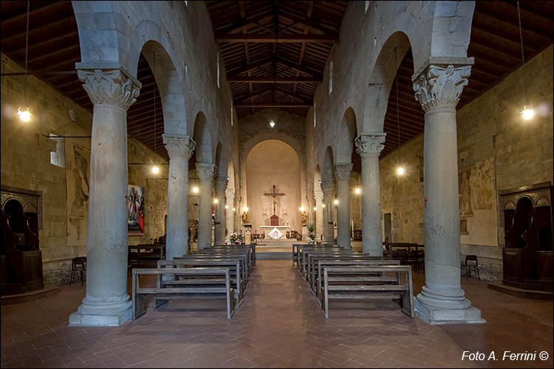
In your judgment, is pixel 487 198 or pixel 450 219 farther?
pixel 487 198

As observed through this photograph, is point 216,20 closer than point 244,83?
Yes

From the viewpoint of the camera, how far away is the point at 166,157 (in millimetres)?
21297

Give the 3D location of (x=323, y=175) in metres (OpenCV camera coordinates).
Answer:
(2.50, -0.50, 19.94)

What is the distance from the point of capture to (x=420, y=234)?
16.3 m

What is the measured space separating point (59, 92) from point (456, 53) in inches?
433

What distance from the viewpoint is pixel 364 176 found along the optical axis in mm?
10945

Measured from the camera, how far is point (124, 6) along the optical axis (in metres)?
6.35

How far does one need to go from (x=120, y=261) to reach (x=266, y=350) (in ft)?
9.68

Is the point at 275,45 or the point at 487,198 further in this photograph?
the point at 275,45

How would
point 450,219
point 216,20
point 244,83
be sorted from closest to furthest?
point 450,219, point 216,20, point 244,83

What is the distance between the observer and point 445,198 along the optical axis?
616 cm

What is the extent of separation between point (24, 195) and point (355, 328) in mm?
8959

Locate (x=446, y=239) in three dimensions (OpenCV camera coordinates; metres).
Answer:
(2.82, 0.91, 6.11)

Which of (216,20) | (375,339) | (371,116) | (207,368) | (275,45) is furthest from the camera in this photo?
(275,45)

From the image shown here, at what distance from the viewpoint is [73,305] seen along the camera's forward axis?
25.3 ft

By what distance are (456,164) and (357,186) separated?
20.8m

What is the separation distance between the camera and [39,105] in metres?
10.4

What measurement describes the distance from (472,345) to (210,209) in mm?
11748

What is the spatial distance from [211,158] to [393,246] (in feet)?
26.7

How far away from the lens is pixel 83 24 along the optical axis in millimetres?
5918

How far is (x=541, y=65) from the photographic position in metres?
8.55

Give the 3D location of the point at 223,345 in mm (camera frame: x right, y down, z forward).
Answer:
(-716, 2157, 4914)
